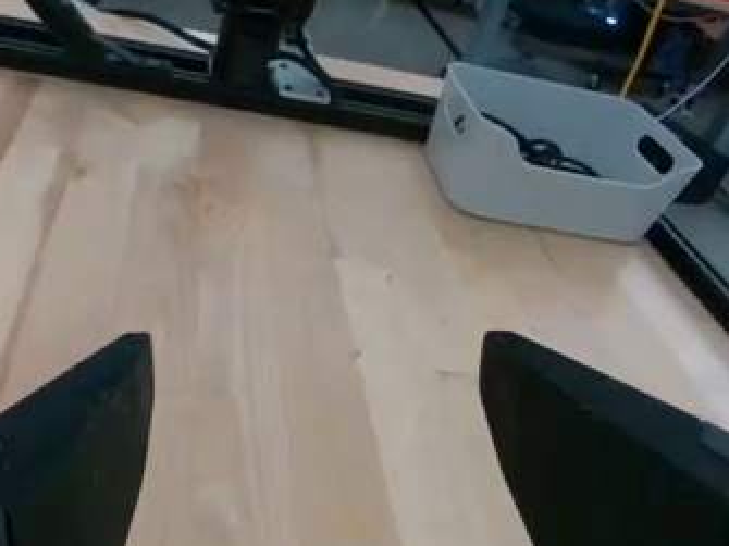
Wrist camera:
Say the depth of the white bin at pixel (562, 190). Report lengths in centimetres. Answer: 57.5cm
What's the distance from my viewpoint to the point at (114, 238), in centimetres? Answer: 42.0cm
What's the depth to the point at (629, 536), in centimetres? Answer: 7.8cm
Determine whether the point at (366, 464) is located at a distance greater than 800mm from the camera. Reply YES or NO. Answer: NO
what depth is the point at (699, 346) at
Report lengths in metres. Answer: 0.530m
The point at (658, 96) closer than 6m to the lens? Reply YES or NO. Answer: YES
